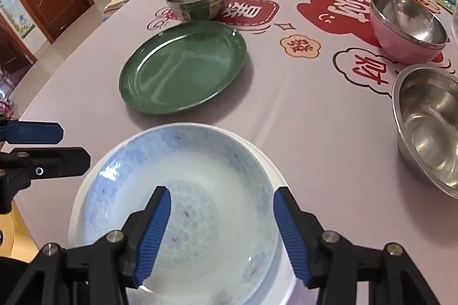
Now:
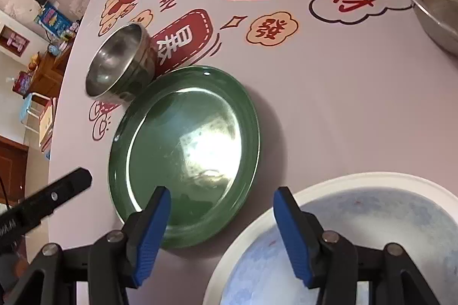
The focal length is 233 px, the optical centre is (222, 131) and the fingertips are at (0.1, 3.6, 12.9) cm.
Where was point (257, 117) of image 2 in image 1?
[233, 79]
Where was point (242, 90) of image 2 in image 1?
[242, 59]
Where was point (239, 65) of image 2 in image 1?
[260, 50]
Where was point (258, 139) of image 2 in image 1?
[221, 88]
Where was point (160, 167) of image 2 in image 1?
[167, 65]
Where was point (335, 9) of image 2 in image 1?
[351, 66]
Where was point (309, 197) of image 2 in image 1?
[220, 131]
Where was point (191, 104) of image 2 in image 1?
[214, 48]
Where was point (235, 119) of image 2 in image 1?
[224, 71]
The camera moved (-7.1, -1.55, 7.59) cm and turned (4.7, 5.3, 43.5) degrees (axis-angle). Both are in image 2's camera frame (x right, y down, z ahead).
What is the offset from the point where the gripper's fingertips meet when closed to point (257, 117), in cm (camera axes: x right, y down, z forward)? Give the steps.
In image 1: (233, 79)
Lens distortion: small
Without the rotation = (233, 79) rotated by (-4.7, -5.3, -43.5) degrees = (182, 111)
Shift in x = 182 − 257 = -75 px
Pixels from centre = 182 − 222 = -40 px
Depth = (focal length × move right − pixels from centre × move ahead) / shift = (233 × (-7.1) − (-40) × 7.59) / (-75) = (-1654.3 − (-303.6)) / (-75) = -1350.7 / (-75) = 18.0 cm
Right of the camera = (x − centre x) × depth / focal length = (257 − 222) × 18.0 / 233 = 2.7 cm
Down from the camera = (y − centre y) × depth / focal length = (117 − 131) × 18.0 / 233 = -1.1 cm
Offset = (right, down, depth) − fingertips = (2.7, -1.1, 18.0) − (0.1, 3.6, 12.9) = (2.6, -4.7, 5.1) cm
Would closing now pinch that exact spot? no
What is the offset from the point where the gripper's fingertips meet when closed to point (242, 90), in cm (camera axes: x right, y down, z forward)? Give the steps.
In image 1: (242, 59)
Lens distortion: small
Without the rotation = (242, 59) rotated by (-4.7, -5.3, -43.5) degrees = (175, 91)
Shift in x = 175 − 242 = -67 px
Pixels from centre = 175 − 222 = -47 px
Depth = (focal length × move right − pixels from centre × move ahead) / shift = (233 × (-7.1) − (-47) × 7.59) / (-67) = (-1654.3 − (-356.73)) / (-67) = -1297.57 / (-67) = 19.4 cm
Right of the camera = (x − centre x) × depth / focal length = (242 − 222) × 19.4 / 233 = 1.7 cm
Down from the camera = (y − centre y) × depth / focal length = (90 − 131) × 19.4 / 233 = -3.4 cm
Offset = (right, down, depth) − fingertips = (1.7, -3.4, 19.4) − (0.1, 3.6, 12.9) = (1.6, -7.0, 6.5) cm
Would closing now pinch that exact spot? no
